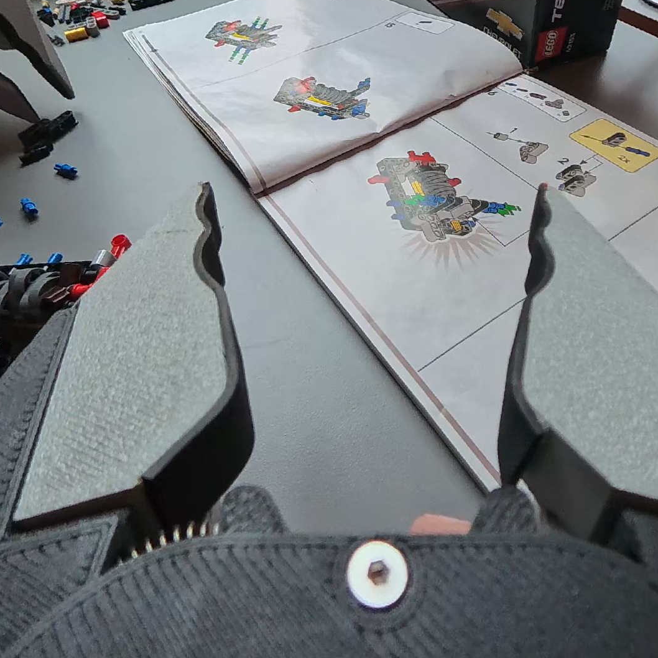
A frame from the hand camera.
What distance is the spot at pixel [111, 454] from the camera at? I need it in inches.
2.8 in
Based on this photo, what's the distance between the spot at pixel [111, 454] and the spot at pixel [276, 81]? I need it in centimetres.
30.7 cm
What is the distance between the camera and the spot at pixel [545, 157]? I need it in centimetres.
24.2 cm
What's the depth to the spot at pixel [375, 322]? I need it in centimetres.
20.6 cm
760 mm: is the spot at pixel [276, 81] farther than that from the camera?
No
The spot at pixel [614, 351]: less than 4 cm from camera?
No
